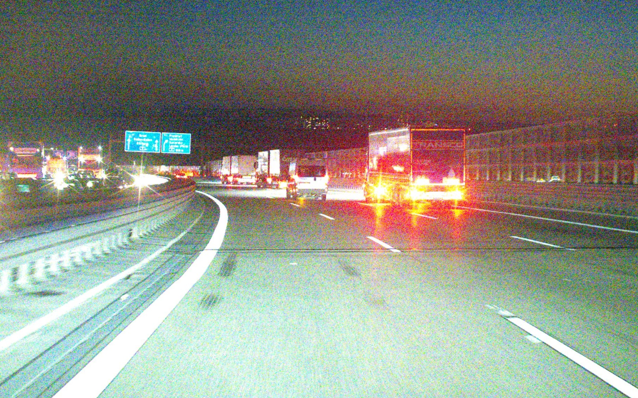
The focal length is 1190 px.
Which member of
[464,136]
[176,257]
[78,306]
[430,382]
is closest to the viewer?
[430,382]

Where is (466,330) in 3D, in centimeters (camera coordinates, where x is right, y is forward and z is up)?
(153, 1239, -136)

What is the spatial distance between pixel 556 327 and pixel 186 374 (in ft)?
15.5

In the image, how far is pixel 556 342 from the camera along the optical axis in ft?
37.5

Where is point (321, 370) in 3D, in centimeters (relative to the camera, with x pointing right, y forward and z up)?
(2, 980, -140)

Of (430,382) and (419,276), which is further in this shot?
(419,276)

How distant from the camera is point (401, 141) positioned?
5973 cm

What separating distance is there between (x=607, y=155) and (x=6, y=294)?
42.0 m

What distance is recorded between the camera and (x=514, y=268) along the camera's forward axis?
2145 cm

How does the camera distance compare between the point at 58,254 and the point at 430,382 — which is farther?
the point at 58,254

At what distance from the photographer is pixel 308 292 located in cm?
1692

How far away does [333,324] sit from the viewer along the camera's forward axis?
12969mm

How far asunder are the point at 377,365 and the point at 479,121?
44.1 meters

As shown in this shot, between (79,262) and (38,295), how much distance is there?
3.33 metres

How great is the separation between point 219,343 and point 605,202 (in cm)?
4013

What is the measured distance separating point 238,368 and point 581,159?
49568 millimetres

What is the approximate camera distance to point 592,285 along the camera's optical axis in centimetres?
1771

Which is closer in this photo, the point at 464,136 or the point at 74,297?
the point at 74,297

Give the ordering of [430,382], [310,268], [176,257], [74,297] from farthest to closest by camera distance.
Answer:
1. [176,257]
2. [310,268]
3. [74,297]
4. [430,382]

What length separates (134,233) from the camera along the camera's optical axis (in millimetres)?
21897

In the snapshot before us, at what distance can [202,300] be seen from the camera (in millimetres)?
15618

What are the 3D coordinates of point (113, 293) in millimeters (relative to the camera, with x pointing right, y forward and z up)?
(-2747, 15919, -1253)

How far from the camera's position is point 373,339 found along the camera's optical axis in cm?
1158
